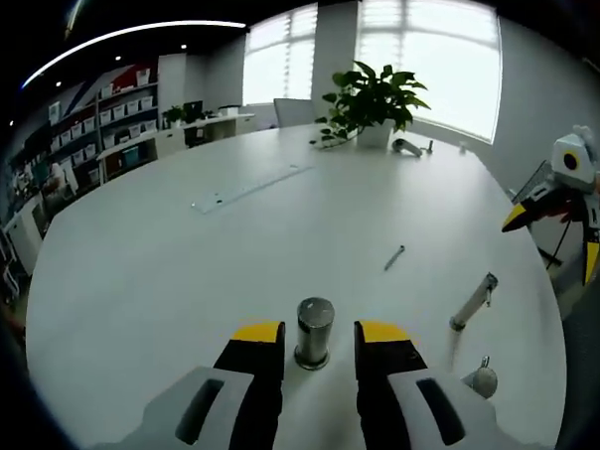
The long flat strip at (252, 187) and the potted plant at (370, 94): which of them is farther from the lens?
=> potted plant
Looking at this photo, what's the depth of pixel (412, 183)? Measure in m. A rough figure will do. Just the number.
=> 0.44
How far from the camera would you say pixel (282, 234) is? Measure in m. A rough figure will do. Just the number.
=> 0.27
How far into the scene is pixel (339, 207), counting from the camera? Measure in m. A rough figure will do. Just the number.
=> 0.33
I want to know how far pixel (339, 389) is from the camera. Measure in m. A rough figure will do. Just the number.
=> 0.11
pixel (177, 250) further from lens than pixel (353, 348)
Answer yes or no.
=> Yes.
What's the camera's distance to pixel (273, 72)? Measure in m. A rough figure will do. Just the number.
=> 2.88
